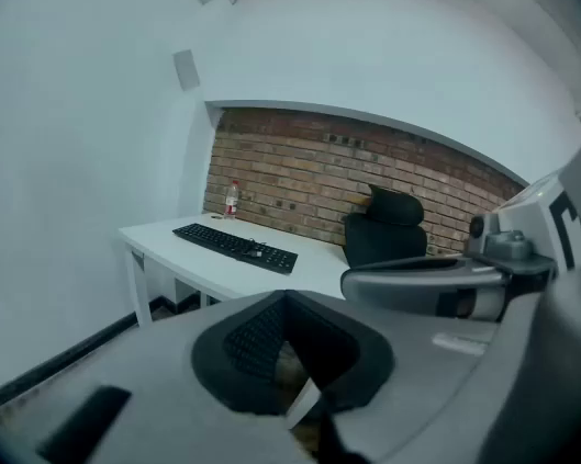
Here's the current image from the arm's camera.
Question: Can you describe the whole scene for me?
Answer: A white desk stands against a brick wall framed by pale painted walls, with a black keyboard and a clear bottle on it. A black chair with a headrest is by the desk. Grey and black parts of a robot or gripper fill the lower and right side of the view.

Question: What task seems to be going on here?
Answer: Unclear, perhaps approaching a desk

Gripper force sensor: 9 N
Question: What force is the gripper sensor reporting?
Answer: The gripper force sensor reports 9 N.

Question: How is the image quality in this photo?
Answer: The picture is a little soft and has strong wide-angle distortion, with the closest parts blurred.

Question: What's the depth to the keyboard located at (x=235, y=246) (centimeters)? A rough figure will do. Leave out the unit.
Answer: 53

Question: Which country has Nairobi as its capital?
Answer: Nairobi is the capital of Kenya.

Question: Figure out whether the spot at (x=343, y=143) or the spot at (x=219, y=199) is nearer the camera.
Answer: spot at (x=343, y=143)

